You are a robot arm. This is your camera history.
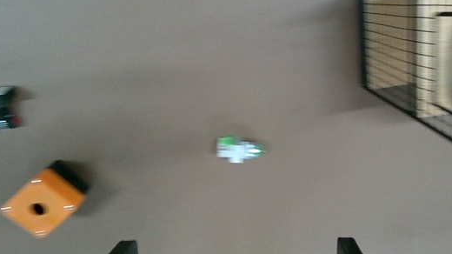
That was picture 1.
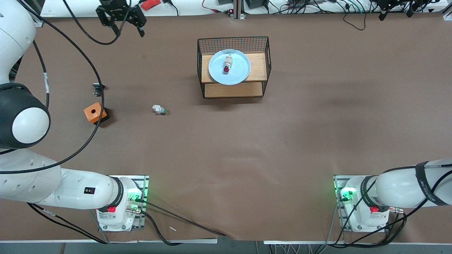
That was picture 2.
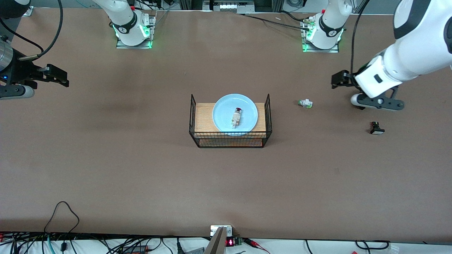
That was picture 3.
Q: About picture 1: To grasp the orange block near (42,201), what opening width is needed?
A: Around 74 mm across.
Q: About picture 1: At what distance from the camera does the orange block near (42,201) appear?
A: Somewhere near 478 mm.
